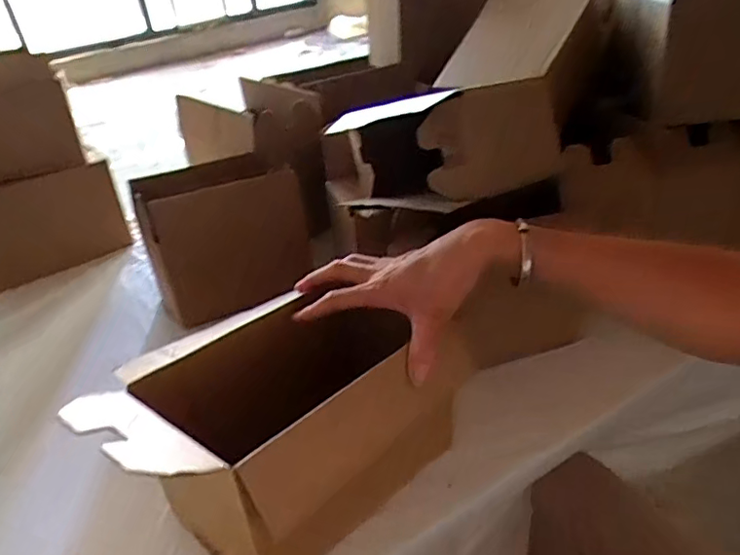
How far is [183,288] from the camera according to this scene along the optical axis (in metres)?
0.75

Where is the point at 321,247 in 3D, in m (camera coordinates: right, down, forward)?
(-0.073, -0.045, 0.840)

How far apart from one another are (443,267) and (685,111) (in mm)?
421

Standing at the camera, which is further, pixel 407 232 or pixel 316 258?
pixel 316 258

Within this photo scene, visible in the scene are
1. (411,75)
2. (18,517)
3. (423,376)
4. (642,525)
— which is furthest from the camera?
(411,75)

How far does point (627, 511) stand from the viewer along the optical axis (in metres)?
0.75

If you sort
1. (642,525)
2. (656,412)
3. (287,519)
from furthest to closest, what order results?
(656,412) > (642,525) > (287,519)

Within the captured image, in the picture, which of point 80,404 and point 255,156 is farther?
point 255,156

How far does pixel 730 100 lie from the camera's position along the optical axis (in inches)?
26.03

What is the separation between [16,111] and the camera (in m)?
0.81

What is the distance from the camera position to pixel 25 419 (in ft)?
2.15

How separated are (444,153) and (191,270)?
383 mm

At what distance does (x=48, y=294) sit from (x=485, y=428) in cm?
69.4

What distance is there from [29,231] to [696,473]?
1.54m

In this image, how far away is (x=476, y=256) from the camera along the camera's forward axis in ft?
1.47

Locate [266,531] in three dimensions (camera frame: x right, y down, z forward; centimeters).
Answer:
(-7.0, 17.1, 37.5)

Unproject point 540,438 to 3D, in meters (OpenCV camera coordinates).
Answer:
(0.186, 0.175, 0.606)

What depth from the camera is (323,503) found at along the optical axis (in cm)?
39.9

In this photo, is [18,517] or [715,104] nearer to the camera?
[18,517]

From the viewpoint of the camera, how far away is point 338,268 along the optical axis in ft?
1.70

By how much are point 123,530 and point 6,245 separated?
0.62 m

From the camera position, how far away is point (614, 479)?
0.76 meters

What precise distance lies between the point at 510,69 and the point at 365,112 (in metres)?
0.33
